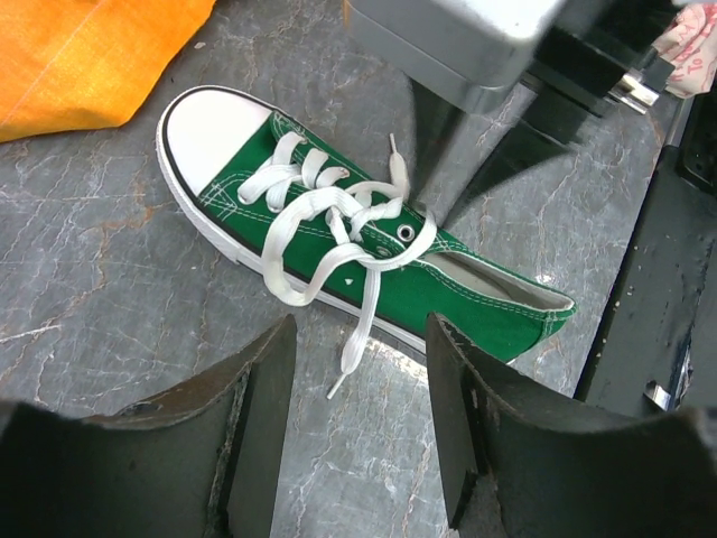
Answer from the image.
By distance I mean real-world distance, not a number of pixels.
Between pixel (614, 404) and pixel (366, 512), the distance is 18.3 centimeters.
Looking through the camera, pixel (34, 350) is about 23.5 centimeters away.
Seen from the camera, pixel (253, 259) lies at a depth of 25.4 centimeters.
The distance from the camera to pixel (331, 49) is 33.8 centimeters.
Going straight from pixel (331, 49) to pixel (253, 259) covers 18.8 centimeters.
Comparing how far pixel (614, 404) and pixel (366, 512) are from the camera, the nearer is pixel (366, 512).
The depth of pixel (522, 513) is 6.4 centimeters.
